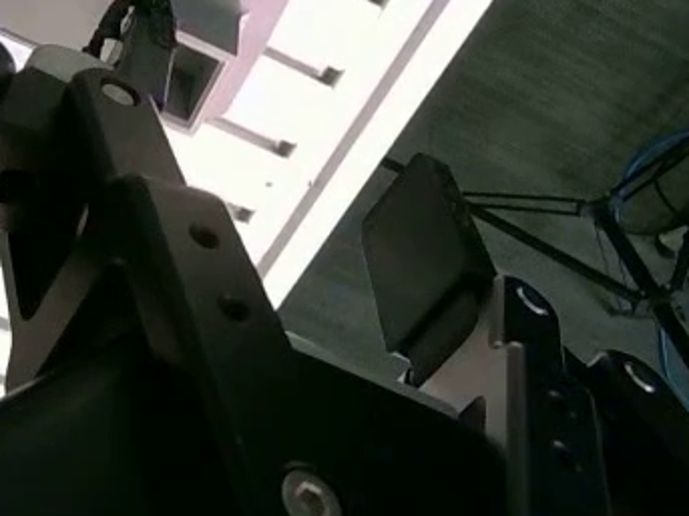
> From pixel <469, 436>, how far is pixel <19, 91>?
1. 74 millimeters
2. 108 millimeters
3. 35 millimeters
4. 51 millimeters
1
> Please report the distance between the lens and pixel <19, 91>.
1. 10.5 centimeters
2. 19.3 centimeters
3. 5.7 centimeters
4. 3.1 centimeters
1
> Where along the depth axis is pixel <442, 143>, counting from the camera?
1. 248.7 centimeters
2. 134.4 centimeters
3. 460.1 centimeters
2
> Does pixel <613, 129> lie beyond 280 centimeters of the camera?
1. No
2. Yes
1
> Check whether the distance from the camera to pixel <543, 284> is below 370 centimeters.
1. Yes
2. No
1
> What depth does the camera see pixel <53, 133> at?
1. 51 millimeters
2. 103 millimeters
2
